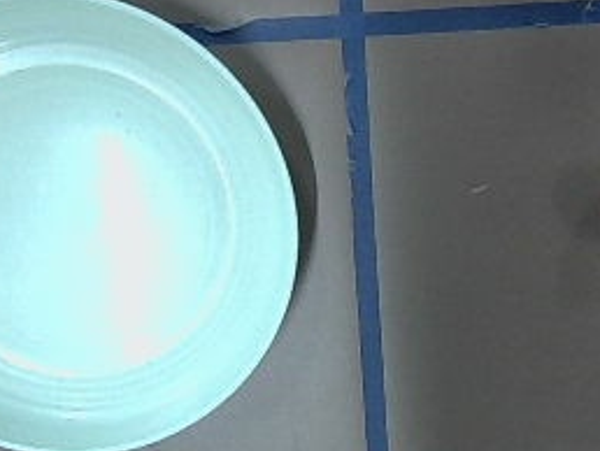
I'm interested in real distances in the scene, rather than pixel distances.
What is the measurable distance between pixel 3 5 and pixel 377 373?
221 mm

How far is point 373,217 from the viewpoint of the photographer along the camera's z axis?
0.475 m

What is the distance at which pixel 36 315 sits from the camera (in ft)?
1.605

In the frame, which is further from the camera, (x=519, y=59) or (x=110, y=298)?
(x=110, y=298)

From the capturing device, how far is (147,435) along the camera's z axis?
48.5cm

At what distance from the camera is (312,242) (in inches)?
18.84

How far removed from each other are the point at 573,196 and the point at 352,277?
0.103 m

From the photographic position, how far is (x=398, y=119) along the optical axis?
1.525ft

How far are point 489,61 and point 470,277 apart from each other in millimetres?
95

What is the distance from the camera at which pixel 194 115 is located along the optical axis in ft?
1.511

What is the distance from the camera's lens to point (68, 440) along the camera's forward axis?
0.488m

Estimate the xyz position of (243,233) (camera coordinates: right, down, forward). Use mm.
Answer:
(-24, 4, 470)

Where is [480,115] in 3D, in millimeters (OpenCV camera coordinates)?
(77, -47, 462)

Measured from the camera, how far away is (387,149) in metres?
0.468

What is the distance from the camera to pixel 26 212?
1.575 ft

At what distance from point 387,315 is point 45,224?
0.153 metres

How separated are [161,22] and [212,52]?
32 millimetres

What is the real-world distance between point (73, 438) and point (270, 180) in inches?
5.73

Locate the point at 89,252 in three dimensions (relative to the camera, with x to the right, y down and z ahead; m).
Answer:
(-0.090, 0.012, 0.482)
